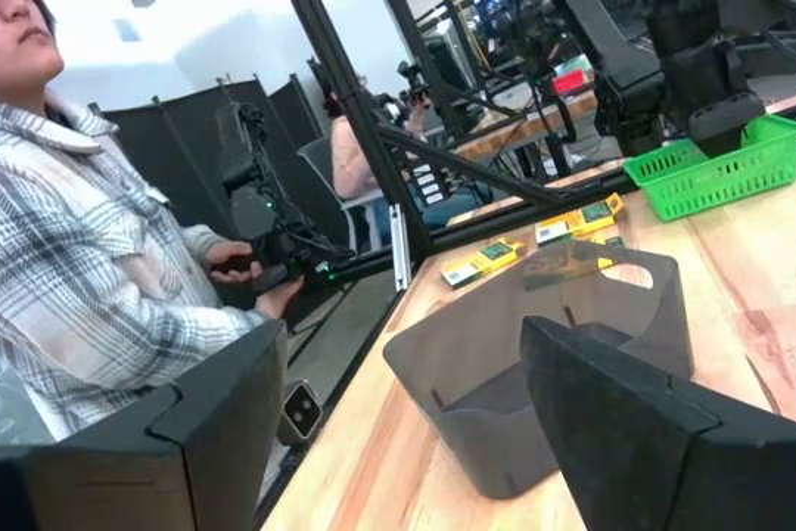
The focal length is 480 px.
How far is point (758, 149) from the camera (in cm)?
47.2
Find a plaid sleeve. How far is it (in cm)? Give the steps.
Position in the image: (8, 251)
Edges: (29, 349), (92, 246)
Size in the image = sqrt((92 - 29)^2 + (349 - 246)^2) = 121 px
Real size ≈ 13.5 cm
Depth = focal length * real size / size in the image = 480 * 13.5 / 121 = 53.6 cm
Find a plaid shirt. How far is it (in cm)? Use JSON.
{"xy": [50, 244], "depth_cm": 55.1}
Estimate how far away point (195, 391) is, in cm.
6.9
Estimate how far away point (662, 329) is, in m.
0.298
